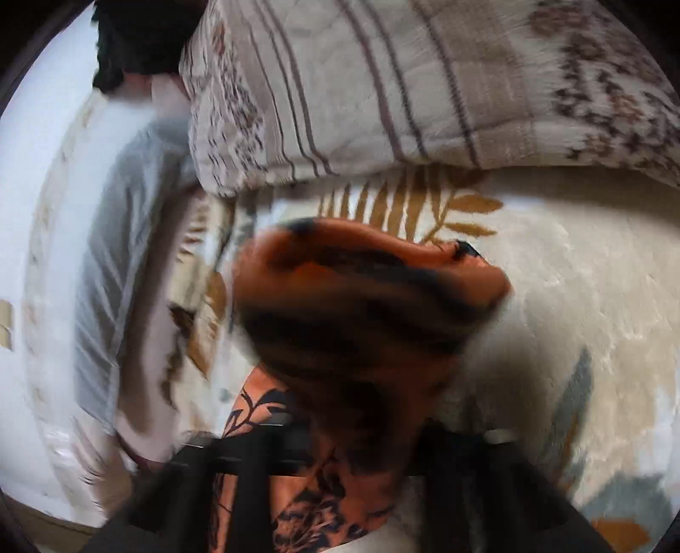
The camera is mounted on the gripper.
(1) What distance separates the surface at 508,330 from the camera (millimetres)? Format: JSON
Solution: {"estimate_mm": 113}
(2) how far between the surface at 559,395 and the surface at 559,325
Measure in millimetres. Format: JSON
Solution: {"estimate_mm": 34}
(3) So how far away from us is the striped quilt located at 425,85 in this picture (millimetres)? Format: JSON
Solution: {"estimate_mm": 102}
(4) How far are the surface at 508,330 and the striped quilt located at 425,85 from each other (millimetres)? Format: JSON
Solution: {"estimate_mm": 139}
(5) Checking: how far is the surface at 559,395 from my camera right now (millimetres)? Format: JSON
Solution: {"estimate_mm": 86}
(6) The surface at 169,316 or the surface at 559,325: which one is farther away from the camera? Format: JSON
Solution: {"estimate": "surface at 169,316"}
